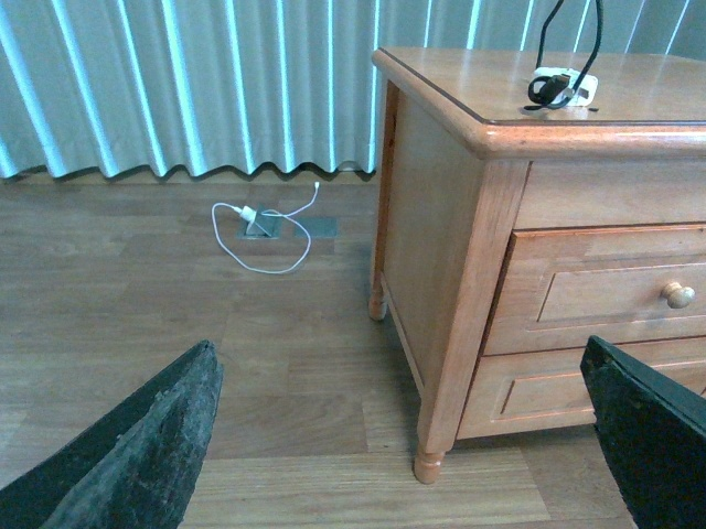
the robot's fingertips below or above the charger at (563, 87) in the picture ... Below
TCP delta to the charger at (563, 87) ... Right by 15.6 cm / up by 2.3 cm / forward by 28.8 cm
